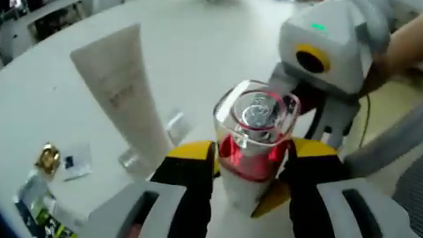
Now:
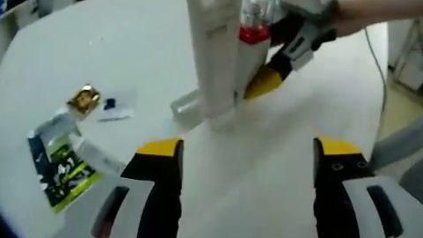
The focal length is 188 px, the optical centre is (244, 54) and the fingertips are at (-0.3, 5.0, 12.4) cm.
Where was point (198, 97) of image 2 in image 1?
[136, 153]
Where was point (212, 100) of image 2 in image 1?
[148, 156]
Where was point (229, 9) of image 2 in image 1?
[131, 67]
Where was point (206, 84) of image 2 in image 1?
[135, 143]
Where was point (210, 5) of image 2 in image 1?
[107, 70]
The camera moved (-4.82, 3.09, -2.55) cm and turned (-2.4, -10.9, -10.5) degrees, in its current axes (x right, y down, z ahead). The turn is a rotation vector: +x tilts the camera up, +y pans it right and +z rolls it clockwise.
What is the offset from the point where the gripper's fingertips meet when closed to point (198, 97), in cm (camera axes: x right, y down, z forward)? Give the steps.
In image 1: (136, 153)
Lens distortion: too large to triangulate
Estimated depth ≈ 24.2 cm
Right of the camera ≈ -6.3 cm
Down from the camera ≈ 5.7 cm
From the fingertips = (right, down, depth) - fingertips = (-6.3, 5.7, 24.2) - (-0.3, 5.0, 12.4) = (-6.0, 0.7, 11.8) cm
Between the fingers? no
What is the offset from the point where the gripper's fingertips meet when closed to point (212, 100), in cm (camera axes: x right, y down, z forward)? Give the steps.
In image 1: (148, 156)
Lens distortion: too large to triangulate
Estimated depth ≈ 20.3 cm
Right of the camera ≈ -3.6 cm
Down from the camera ≈ 5.1 cm
From the fingertips = (right, down, depth) - fingertips = (-3.6, 5.1, 20.3) - (-0.3, 5.0, 12.4) = (-3.3, 0.1, 7.9) cm
Between the fingers? no
